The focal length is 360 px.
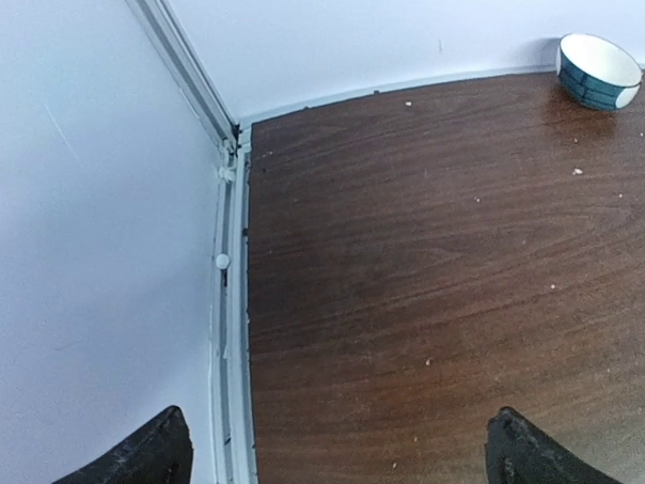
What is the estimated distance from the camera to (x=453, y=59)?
1.347 feet

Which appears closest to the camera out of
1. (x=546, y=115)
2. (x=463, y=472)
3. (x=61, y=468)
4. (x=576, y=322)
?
(x=61, y=468)

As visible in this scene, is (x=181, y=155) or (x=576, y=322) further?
(x=181, y=155)

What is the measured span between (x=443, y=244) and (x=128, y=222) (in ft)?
0.907

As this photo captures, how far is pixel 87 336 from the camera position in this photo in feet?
0.662

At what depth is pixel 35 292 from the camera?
6.60 inches

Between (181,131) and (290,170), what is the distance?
5.51 inches

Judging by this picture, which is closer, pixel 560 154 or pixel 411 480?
pixel 411 480

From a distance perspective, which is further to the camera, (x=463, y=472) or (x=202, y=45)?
(x=202, y=45)

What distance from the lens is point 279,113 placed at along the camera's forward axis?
0.459 metres

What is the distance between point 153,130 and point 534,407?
0.430m

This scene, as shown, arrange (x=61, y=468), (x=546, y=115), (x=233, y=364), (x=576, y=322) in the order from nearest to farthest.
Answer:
1. (x=61, y=468)
2. (x=576, y=322)
3. (x=233, y=364)
4. (x=546, y=115)

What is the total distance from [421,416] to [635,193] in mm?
323

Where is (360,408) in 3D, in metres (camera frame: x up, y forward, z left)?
(-0.132, 0.263, -0.029)

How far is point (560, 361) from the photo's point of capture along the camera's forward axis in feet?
0.780

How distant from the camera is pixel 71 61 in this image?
0.708ft

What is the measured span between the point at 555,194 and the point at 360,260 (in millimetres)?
210

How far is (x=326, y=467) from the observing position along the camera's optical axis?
0.246 metres

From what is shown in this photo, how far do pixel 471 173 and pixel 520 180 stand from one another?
0.172ft

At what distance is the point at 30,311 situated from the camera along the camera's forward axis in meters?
0.160

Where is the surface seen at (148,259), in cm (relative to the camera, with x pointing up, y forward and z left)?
(-1.5, 29.3, 15.3)

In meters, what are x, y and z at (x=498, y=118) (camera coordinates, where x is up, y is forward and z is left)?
(0.145, 0.369, -0.203)

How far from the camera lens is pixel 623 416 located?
199 millimetres
